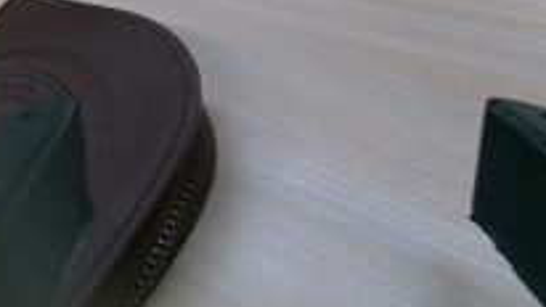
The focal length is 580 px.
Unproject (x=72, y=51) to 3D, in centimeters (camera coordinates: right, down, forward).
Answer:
(-5.4, -2.8, 15.1)

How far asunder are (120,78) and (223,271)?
0.180 ft

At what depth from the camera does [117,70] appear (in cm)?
14.5

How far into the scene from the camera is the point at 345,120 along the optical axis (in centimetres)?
16.0

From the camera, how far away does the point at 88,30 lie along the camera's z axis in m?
0.154

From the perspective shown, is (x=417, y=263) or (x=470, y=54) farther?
(x=470, y=54)

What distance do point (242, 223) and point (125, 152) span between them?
36 mm

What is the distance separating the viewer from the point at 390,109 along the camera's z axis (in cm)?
16.0

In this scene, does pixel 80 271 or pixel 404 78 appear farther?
pixel 404 78

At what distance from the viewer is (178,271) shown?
0.146 m

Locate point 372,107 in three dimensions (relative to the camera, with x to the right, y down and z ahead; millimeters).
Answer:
(27, -13, 161)

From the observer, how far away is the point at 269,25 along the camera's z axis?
7.03 inches

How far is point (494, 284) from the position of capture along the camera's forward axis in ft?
0.448

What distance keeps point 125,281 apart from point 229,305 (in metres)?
0.028

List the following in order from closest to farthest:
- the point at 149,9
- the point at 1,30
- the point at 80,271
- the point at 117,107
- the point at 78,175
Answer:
the point at 78,175 → the point at 80,271 → the point at 117,107 → the point at 1,30 → the point at 149,9

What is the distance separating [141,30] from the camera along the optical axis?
151mm

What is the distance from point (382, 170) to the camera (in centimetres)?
15.2

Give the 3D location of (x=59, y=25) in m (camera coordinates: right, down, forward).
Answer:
(-0.061, -0.036, 0.157)

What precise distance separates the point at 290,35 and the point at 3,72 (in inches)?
3.29

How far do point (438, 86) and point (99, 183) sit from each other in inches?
3.71

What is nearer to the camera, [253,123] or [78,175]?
[78,175]

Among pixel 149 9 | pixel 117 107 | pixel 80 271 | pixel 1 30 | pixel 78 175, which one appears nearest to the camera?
pixel 78 175
